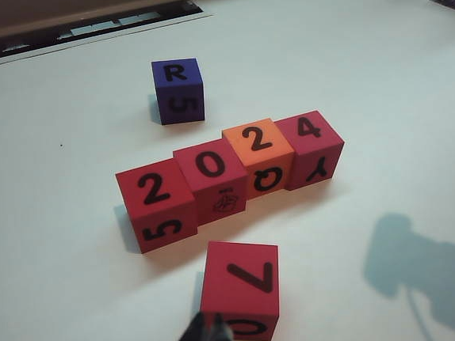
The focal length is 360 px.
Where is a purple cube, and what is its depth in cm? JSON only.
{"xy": [178, 89], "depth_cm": 38.1}
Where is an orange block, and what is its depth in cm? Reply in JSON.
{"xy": [258, 155], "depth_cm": 31.4}
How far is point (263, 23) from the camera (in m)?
0.582
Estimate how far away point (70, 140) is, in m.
0.388
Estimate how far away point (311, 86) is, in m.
0.474
